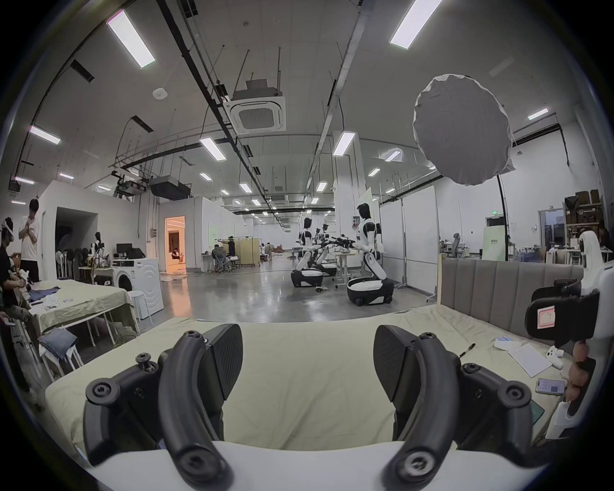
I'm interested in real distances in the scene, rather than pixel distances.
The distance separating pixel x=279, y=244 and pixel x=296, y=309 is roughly 5.71 m.
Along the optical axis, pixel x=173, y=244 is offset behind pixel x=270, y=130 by 3.47 m.
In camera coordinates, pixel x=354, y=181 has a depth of 6.25 m.
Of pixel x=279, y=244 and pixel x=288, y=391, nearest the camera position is pixel x=288, y=391.
